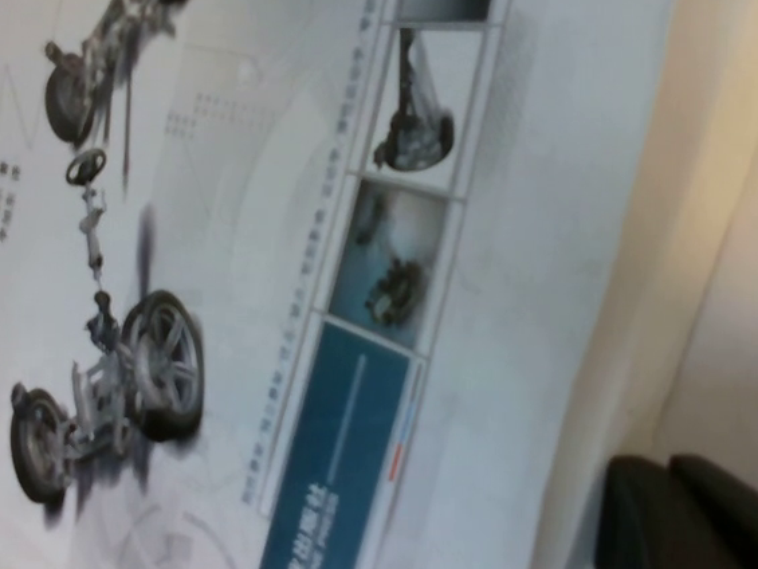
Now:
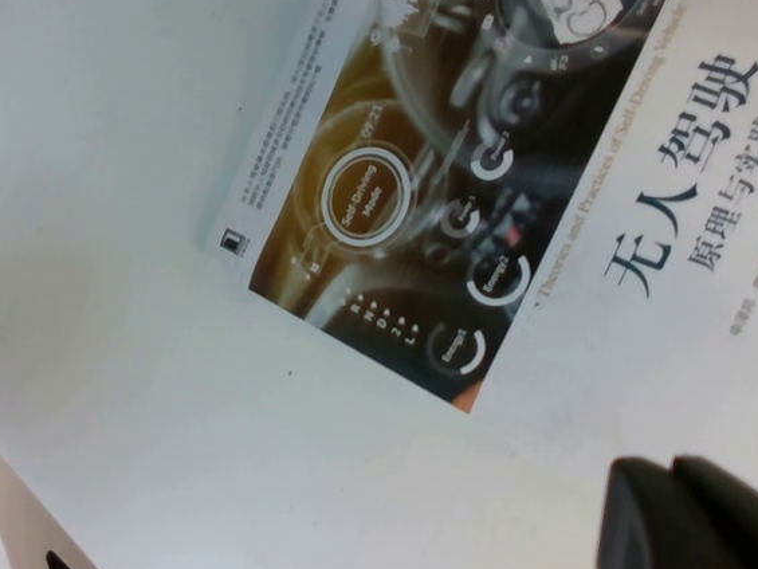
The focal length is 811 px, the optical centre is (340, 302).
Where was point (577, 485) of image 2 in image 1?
out of view
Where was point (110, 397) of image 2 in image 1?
out of view
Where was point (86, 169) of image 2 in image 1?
out of view
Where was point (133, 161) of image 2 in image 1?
out of view
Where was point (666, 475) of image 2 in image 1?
on the gripper
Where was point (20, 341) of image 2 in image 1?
out of view
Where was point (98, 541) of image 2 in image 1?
out of view
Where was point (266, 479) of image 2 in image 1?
out of view
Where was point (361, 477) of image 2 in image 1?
out of view
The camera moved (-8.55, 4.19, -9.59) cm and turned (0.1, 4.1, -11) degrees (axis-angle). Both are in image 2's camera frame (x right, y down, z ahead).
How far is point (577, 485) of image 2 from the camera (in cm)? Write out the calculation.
Same point in image 1: out of view, so can't triangulate
Depth by eye ≈ 25.3 cm
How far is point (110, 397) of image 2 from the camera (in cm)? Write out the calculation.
Same point in image 1: out of view, so can't triangulate
Depth by eye ≈ 38.0 cm
